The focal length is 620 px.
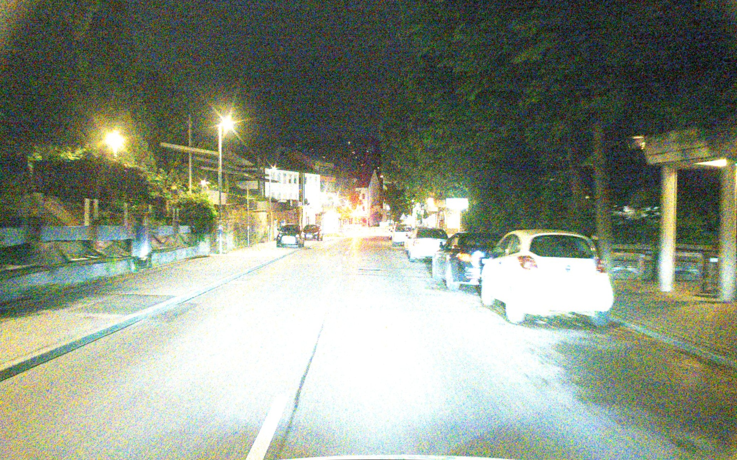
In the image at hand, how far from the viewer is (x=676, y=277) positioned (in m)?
13.7

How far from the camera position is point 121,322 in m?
9.78

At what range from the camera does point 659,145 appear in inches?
524

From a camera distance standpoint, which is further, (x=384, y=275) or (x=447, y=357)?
(x=384, y=275)

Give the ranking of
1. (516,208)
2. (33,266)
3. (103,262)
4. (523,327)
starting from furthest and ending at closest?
(516,208) > (103,262) > (33,266) > (523,327)

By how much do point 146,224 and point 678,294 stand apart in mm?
15571

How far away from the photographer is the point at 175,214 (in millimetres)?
27755

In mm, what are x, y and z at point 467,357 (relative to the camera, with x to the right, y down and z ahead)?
(1106, 1488, 7378)

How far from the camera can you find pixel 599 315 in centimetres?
1028

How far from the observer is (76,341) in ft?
26.6

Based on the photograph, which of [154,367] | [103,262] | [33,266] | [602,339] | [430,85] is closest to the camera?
[154,367]

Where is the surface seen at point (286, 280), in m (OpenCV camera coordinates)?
(-2.55, 1.49, 17.88)

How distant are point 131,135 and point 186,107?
84.5ft

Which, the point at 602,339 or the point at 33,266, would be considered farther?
the point at 33,266

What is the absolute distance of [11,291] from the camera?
11572mm

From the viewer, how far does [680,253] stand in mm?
15430

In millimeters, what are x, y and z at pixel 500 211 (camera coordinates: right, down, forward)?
(6051, -705, 29817)

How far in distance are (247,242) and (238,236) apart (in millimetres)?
4447

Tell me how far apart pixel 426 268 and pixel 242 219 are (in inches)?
779

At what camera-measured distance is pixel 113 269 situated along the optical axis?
16937 millimetres

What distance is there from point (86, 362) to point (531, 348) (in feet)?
18.1

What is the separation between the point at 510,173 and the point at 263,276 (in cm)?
1179

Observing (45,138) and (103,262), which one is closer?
(103,262)
